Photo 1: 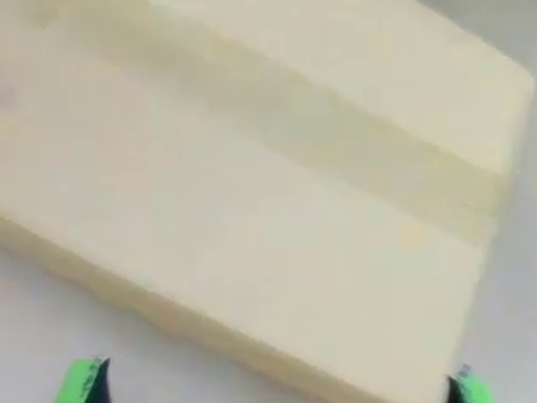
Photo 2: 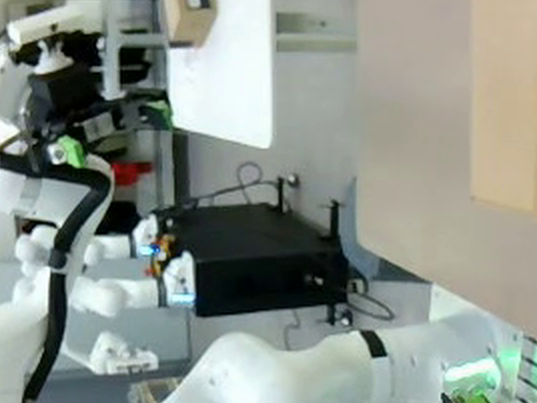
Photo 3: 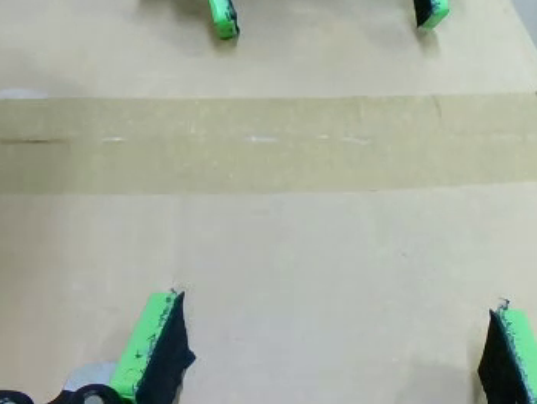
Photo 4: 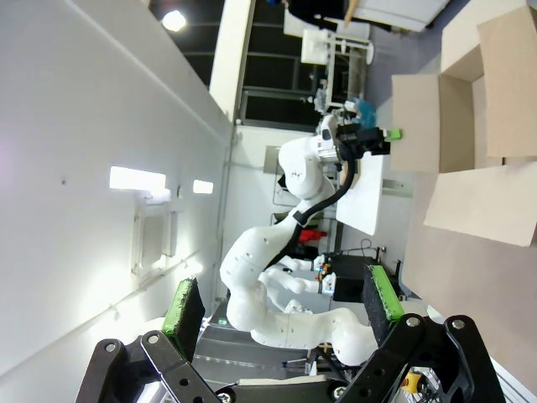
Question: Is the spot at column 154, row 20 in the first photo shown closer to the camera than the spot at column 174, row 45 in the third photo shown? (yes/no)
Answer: No.

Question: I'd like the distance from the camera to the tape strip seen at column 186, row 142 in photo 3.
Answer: ~7.6 inches.

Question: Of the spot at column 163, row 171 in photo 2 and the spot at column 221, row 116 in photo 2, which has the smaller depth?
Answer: The spot at column 221, row 116 in photo 2.

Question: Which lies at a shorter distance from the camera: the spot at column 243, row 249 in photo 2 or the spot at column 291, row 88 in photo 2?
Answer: The spot at column 243, row 249 in photo 2.

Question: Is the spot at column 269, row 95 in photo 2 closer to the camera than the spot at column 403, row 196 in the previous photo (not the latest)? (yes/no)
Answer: No.

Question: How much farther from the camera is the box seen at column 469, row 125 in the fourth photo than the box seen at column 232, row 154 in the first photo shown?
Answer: 10.6 inches.

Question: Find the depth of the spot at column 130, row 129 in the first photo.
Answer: ~12.7 inches.

